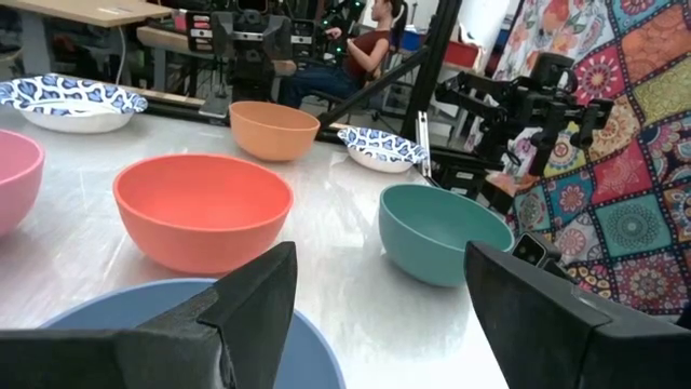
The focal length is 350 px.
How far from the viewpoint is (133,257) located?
0.323 metres

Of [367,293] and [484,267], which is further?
[367,293]

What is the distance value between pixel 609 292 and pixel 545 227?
610mm

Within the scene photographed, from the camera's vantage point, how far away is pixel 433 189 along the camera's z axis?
0.466 metres

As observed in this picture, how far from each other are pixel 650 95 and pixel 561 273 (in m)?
2.478

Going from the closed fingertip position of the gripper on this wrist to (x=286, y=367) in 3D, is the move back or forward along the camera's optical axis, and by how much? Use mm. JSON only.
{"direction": "forward", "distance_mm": 89}

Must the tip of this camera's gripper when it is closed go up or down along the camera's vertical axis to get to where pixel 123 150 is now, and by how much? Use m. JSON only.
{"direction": "up", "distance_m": 0.091}

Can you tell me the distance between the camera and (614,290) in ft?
7.621

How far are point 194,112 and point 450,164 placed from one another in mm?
616

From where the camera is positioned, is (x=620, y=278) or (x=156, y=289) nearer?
(x=156, y=289)

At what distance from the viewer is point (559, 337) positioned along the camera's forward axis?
65 millimetres

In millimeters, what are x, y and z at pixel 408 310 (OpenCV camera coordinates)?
(61, 113, 351)

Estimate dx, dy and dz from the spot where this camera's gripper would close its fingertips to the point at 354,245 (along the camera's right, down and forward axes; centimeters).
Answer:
(-0.2, 4.0, 32.8)

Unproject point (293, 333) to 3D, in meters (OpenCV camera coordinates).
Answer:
(-0.032, 0.078, 0.201)

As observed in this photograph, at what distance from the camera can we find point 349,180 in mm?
626

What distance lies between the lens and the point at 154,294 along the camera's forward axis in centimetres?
20.7

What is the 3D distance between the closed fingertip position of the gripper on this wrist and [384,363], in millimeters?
209

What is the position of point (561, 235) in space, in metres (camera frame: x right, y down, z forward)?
(1.628, 0.278, 2.643)

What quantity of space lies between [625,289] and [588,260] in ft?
0.886

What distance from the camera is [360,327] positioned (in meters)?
0.313

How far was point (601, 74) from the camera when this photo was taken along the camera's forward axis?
2.401 m

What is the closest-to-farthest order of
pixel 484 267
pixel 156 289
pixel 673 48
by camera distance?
pixel 484 267, pixel 156 289, pixel 673 48

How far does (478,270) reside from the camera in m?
0.096

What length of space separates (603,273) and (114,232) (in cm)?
289.6

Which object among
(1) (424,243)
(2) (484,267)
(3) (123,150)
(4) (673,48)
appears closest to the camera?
(2) (484,267)

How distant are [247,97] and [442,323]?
1.781 feet

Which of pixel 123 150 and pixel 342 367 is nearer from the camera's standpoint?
pixel 342 367
